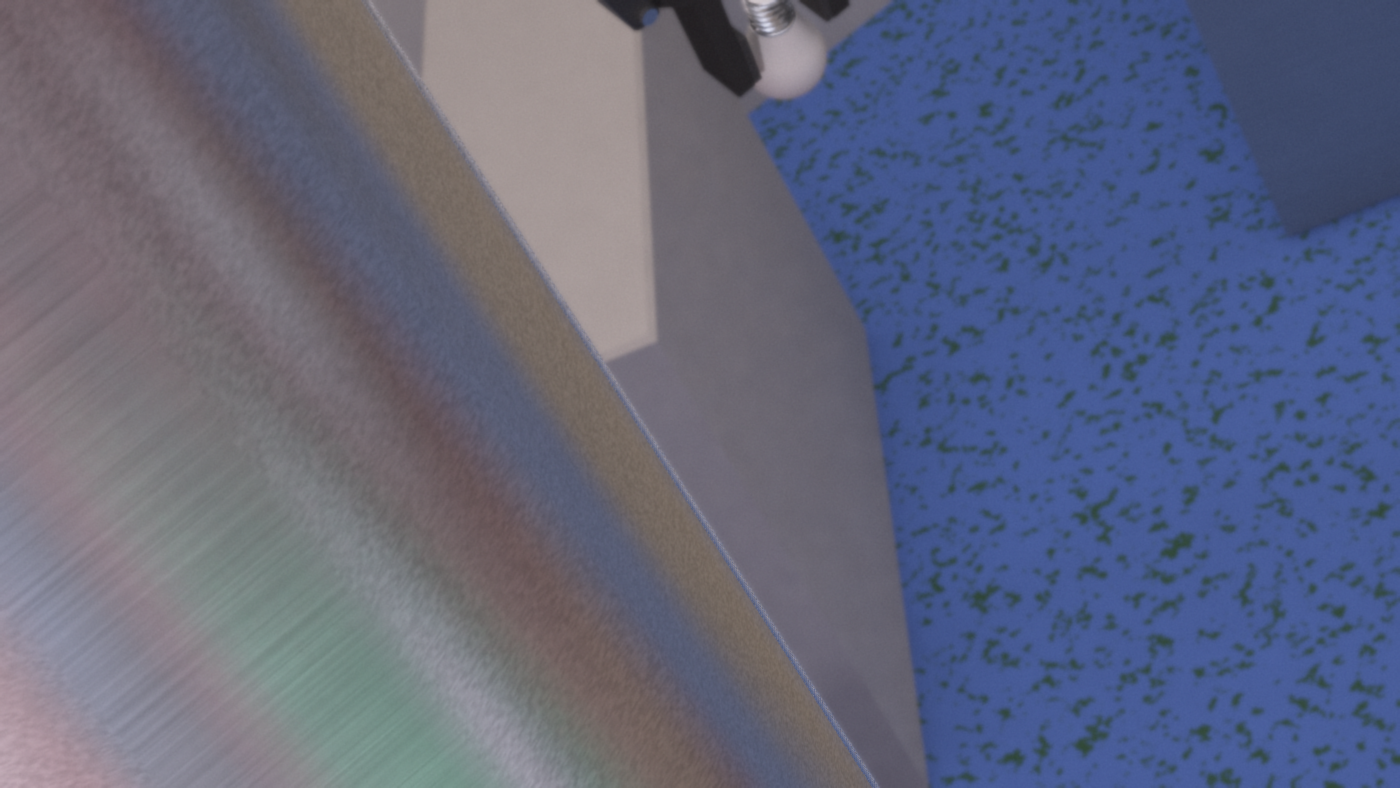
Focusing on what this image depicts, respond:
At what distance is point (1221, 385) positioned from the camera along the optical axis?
2195 millimetres

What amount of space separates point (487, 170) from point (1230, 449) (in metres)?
0.551

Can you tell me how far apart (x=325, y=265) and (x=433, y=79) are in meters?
1.937

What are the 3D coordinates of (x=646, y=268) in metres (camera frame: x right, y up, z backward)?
(-0.032, 0.074, -1.844)

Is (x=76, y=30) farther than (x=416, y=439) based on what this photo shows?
No

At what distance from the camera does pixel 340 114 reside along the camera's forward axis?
209 millimetres

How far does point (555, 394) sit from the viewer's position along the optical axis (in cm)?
23.0

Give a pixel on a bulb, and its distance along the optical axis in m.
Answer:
[784,48], 0.762 m

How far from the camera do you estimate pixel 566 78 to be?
2.046 m

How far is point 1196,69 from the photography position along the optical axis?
2482 mm

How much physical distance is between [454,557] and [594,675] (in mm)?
19

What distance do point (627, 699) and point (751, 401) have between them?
1.726 meters

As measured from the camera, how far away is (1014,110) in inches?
100.47

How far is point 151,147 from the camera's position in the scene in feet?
0.632

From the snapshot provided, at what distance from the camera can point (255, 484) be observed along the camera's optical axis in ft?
0.664

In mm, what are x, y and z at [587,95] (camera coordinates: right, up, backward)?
(-73, 193, -2019)

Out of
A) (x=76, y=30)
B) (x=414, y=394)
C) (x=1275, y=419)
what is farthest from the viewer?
(x=1275, y=419)

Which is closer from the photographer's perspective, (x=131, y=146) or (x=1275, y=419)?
(x=131, y=146)
